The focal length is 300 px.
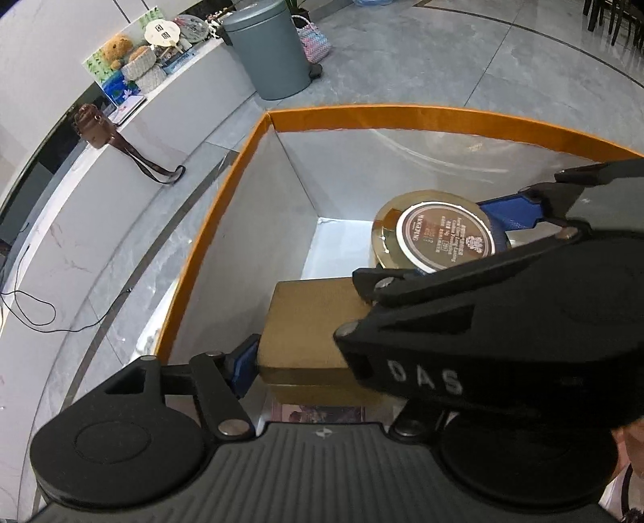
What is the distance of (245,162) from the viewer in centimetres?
15.3

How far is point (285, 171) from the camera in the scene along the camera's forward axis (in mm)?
191

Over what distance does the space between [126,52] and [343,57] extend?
927 mm

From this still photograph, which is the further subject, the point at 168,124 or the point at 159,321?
the point at 168,124

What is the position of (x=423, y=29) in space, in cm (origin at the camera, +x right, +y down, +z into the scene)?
(50.6, -122.1, 111.7)

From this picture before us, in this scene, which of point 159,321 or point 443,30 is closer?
point 159,321

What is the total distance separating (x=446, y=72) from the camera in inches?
36.19

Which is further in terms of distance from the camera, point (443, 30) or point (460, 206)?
point (443, 30)

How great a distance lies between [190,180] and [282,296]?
40.58 inches

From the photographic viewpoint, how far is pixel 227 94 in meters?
1.043

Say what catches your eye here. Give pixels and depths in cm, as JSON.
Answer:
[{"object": "carton", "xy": [310, 322], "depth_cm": 12.9}]

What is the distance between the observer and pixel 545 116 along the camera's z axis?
72.8cm

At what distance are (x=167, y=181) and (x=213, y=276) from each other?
42.92 inches

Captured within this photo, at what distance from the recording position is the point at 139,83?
0.827 meters

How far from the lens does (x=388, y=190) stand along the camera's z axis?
0.199 metres

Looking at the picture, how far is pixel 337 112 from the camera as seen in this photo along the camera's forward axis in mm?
155

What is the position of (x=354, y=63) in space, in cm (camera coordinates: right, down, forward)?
(12.7, -87.7, 107.1)

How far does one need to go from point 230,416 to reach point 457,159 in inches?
6.71
